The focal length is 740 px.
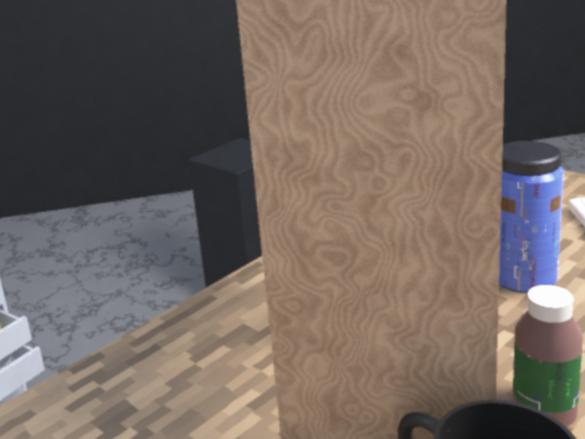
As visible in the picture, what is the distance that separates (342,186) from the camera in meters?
0.482

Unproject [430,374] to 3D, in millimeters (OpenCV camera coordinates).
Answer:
(94, 106, 533)

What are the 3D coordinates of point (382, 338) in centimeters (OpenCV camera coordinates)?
(6.1, 8.1, 52.7)

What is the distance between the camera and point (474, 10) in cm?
41.9

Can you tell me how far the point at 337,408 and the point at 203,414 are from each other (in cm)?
12.8

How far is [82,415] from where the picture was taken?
24.96 inches

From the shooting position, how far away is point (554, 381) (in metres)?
0.579

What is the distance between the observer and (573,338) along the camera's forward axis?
57.0cm

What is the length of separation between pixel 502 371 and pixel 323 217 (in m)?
0.263

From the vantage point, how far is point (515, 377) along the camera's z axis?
1.978 feet

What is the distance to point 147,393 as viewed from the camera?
657 millimetres

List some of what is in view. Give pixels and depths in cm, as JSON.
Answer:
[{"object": "bottle", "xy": [548, 354], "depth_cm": 57.0}, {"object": "jar", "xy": [530, 215], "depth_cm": 72.5}]

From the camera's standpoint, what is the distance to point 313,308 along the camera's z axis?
0.527m
